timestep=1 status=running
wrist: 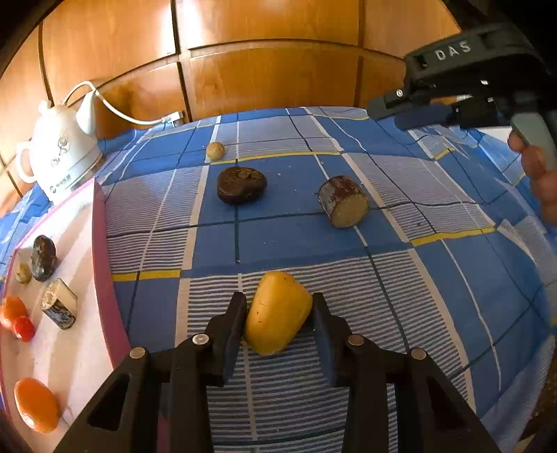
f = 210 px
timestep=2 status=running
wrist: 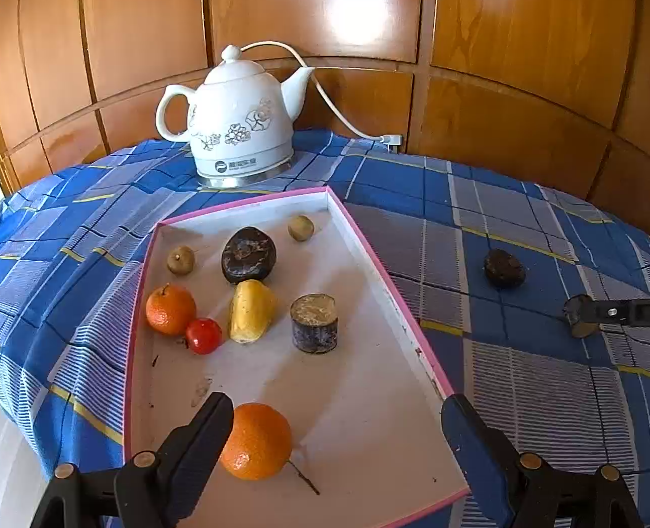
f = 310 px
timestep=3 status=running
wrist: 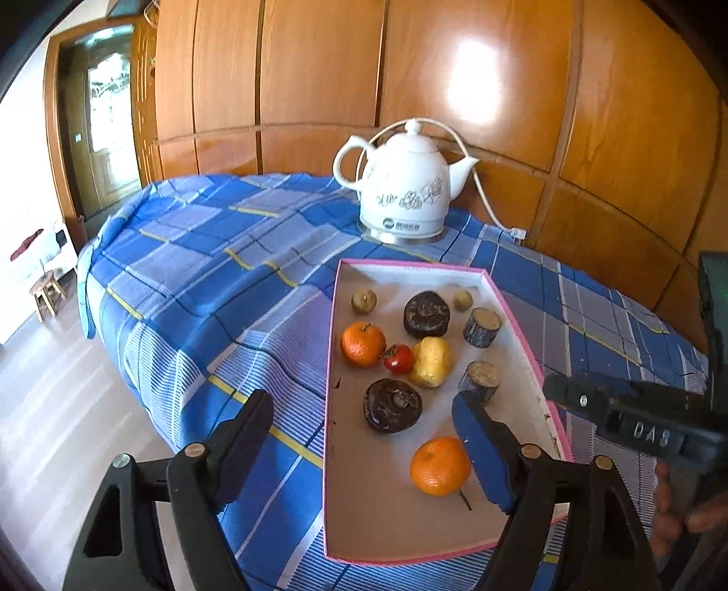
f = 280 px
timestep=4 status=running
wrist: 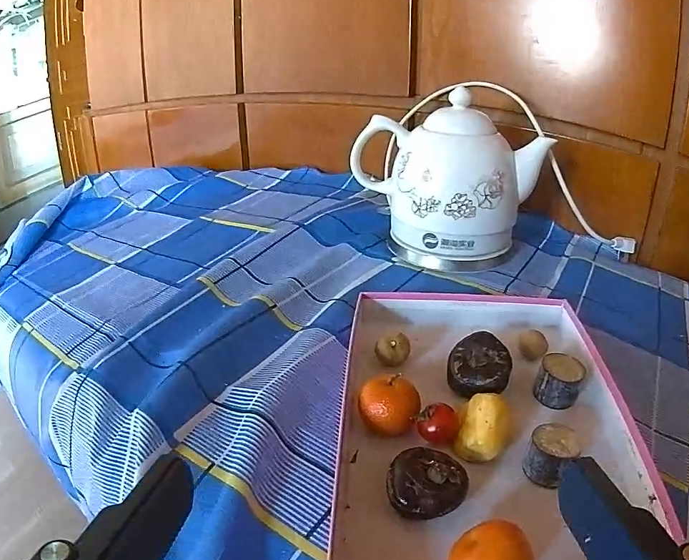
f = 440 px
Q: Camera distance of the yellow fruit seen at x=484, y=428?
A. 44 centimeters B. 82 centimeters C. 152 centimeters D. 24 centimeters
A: D.
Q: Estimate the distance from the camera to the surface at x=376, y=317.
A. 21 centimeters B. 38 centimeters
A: B.
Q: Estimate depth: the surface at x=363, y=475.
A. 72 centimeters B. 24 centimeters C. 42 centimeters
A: B.
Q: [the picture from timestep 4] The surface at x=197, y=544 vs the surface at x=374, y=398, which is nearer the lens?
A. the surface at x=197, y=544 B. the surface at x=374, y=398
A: A.
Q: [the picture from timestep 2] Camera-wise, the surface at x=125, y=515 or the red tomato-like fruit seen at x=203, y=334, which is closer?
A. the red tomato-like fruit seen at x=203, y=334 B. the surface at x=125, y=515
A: B.
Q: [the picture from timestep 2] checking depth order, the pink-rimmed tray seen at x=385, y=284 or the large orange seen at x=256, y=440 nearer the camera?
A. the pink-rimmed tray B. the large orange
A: B.
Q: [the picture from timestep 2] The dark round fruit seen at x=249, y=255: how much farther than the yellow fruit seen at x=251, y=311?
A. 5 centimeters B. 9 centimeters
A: A.
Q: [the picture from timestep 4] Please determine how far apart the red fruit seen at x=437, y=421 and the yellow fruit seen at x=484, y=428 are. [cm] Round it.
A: 3 centimeters
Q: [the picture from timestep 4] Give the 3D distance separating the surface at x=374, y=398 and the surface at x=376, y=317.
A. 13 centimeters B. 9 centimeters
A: A.
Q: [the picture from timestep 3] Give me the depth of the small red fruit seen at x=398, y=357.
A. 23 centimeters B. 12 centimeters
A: A.
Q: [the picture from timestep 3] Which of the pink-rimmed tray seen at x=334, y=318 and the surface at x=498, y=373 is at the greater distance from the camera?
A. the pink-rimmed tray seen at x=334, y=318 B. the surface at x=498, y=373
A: A.
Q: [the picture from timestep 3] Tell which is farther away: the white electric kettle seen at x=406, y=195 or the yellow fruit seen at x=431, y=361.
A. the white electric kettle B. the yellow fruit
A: A.
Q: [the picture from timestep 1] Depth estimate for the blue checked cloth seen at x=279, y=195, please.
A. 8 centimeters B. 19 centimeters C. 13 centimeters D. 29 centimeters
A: B.
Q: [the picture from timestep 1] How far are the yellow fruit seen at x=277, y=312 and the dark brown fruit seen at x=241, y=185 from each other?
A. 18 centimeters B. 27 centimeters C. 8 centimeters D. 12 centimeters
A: D.
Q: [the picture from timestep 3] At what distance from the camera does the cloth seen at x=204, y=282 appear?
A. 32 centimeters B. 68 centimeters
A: A.
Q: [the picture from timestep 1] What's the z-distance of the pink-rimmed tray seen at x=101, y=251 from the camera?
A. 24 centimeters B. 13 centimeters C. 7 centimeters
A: B.
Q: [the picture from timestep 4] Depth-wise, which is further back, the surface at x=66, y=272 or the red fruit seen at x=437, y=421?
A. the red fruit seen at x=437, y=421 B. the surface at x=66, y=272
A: B.
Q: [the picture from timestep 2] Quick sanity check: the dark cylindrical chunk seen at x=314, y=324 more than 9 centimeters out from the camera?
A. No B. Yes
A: B.
